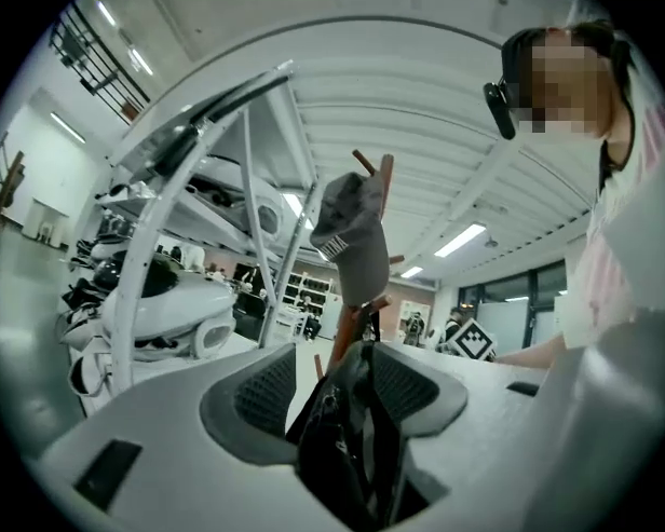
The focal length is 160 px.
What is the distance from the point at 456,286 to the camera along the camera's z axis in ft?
13.438

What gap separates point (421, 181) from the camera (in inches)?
66.28

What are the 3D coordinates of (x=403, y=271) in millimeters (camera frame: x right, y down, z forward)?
(2027, 156, 4445)

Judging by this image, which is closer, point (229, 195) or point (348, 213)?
point (348, 213)

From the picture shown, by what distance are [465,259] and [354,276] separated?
13.801 feet

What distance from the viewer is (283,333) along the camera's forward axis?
3.510 meters

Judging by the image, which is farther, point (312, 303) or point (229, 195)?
point (312, 303)

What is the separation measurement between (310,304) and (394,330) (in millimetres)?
2728

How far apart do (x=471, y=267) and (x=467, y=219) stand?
2339 millimetres

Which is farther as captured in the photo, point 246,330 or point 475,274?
point 475,274

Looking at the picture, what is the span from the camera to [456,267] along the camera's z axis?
3731mm

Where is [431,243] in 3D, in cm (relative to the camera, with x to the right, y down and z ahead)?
(189.6, -43.6, 282.9)

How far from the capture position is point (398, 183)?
6.073ft

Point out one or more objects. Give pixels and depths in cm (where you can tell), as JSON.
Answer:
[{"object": "grey garment", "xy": [347, 235], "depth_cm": 25.6}, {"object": "bag", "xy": [347, 446]}]

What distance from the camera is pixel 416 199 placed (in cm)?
200.3

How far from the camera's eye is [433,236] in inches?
98.26

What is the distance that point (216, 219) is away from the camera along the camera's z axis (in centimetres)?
35.2

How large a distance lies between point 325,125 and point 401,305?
495.4 centimetres
